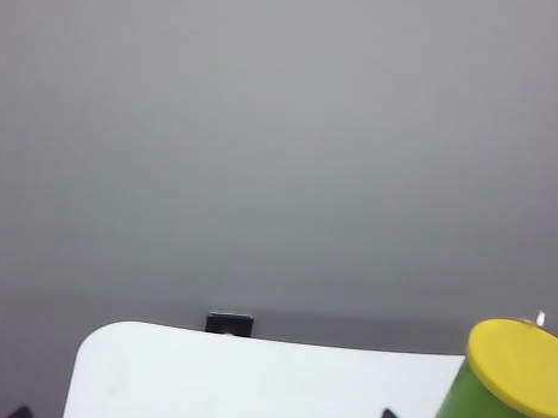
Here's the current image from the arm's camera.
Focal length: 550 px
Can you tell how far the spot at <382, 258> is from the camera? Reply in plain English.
Seen from the camera, the spot at <382, 258> lies at a depth of 966 mm.
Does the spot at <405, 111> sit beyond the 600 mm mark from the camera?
Yes.
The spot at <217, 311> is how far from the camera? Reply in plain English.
From the viewpoint of this photo, the spot at <217, 311> is 994 mm away.
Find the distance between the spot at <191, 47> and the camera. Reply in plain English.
From where the picture was taken, the spot at <191, 47> is about 733 mm away.
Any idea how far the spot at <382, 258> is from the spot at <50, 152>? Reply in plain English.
A straight line from the spot at <382, 258> to the spot at <50, 152> would be 572 mm long.
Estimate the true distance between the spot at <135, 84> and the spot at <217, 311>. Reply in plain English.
The spot at <135, 84> and the spot at <217, 311> are 441 mm apart.
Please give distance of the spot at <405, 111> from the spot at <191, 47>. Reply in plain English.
The distance separating the spot at <405, 111> and the spot at <191, 47> is roughly 325 mm.
